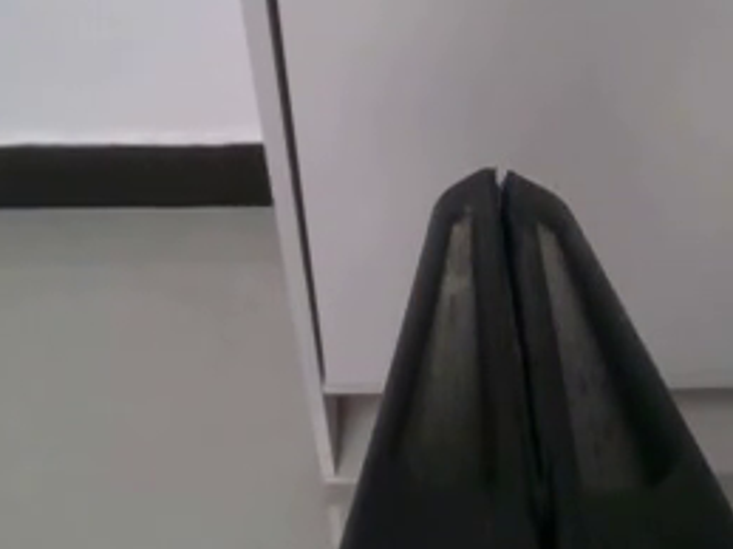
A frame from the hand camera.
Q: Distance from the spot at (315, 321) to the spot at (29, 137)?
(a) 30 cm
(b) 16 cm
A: a
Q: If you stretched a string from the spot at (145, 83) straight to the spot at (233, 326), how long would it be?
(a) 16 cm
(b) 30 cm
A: a
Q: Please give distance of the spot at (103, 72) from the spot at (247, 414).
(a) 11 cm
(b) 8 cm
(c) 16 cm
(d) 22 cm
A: d
